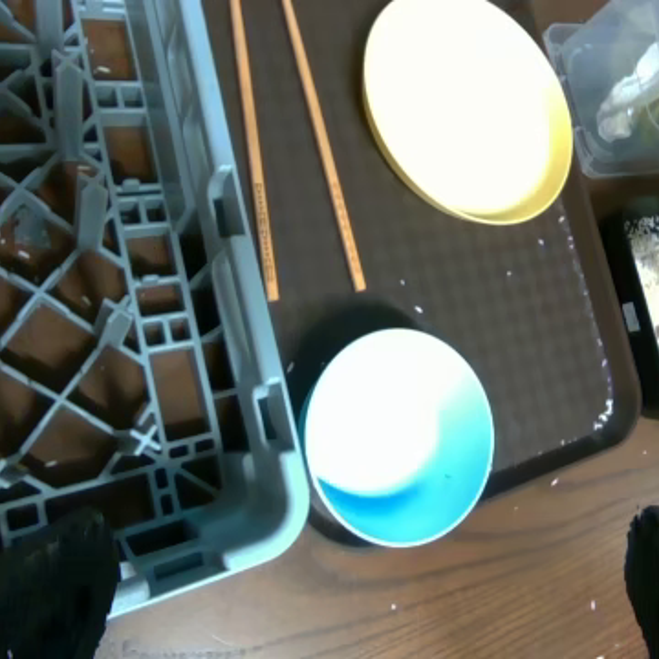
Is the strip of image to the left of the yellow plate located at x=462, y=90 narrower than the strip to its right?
no
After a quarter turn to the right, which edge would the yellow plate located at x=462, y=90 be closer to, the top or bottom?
bottom
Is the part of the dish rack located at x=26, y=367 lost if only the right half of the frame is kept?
yes
